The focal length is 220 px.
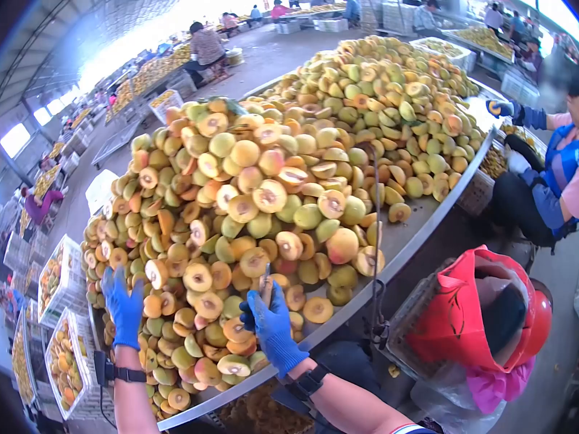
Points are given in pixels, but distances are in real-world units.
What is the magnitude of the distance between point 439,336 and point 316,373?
303 millimetres

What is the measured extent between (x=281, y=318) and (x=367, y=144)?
52.8cm

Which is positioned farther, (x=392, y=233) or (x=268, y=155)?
(x=392, y=233)

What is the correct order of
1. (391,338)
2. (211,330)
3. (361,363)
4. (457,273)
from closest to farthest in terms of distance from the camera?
1. (361,363)
2. (457,273)
3. (211,330)
4. (391,338)

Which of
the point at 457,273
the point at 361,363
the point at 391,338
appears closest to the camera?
the point at 361,363

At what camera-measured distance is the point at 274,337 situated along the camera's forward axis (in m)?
0.314

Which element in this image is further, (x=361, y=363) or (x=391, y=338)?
(x=391, y=338)

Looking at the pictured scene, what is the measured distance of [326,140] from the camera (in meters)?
0.560

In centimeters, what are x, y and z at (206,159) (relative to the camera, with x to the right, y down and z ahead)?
(-19.2, -13.2, 47.6)

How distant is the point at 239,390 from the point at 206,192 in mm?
471

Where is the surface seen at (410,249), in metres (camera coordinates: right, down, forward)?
(0.273, 0.072, 0.446)

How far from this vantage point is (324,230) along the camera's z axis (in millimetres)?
463

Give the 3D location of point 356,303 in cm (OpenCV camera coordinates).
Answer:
(13.4, 17.6, 41.3)

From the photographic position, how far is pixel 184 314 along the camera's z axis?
0.448 meters

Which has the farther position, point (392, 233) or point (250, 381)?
point (392, 233)

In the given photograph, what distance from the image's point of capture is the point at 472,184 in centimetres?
78.6

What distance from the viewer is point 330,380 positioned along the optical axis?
0.276m

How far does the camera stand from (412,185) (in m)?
0.549

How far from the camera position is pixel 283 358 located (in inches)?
11.78

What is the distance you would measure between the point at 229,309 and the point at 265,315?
15.6 centimetres

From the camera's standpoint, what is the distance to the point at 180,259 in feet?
1.614

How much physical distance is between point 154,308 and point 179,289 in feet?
0.294

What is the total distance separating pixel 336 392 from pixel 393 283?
654mm
